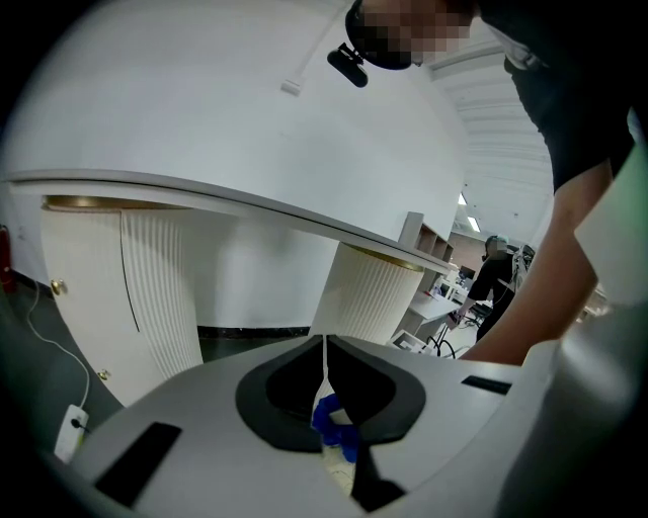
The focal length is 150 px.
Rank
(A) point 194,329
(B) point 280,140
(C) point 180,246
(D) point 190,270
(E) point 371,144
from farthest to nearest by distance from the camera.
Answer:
(E) point 371,144
(B) point 280,140
(A) point 194,329
(D) point 190,270
(C) point 180,246

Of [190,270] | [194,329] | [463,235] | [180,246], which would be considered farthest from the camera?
[463,235]

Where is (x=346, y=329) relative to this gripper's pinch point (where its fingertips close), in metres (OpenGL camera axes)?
(0.064, -0.149, -0.320)

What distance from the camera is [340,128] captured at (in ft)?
2.01

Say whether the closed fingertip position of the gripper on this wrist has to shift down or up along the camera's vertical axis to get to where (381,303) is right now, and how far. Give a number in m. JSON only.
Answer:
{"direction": "down", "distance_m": 0.064}

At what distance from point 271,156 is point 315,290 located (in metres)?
0.72

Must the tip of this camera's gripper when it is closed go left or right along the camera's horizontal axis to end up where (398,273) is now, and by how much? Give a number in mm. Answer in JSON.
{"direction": "right", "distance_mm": 194}

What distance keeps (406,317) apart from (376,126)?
128.3 cm

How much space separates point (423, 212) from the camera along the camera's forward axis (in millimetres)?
1079

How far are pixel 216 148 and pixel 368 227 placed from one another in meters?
0.85

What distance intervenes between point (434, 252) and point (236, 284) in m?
1.68

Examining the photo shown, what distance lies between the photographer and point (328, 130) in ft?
1.95

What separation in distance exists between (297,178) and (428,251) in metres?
1.17

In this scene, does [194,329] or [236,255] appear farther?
[236,255]

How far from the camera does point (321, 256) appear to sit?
822 mm

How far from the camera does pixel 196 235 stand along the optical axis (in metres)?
0.52

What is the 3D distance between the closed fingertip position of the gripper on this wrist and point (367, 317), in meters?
0.35

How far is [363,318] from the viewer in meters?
0.42

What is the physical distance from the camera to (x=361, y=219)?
0.84 metres

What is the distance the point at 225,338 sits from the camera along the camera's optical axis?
2.309 feet

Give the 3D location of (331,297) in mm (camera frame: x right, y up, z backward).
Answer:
(27, -113, -464)

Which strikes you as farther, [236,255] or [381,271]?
[236,255]

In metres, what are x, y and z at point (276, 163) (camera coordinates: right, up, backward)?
(-0.193, 0.417, -0.567)

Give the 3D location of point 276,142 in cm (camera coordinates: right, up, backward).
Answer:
(-19.3, 50.5, -53.3)

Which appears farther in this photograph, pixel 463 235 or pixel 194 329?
pixel 463 235

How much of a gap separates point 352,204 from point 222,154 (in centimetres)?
65.5

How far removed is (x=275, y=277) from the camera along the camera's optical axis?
2.463 ft
